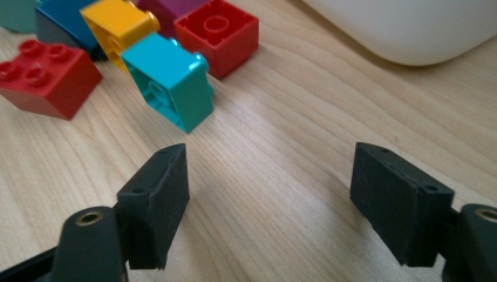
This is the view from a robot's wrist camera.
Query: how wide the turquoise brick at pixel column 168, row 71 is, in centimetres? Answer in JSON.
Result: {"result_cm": 4.2}
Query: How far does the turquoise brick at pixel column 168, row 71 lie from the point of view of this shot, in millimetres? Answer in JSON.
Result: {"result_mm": 100}
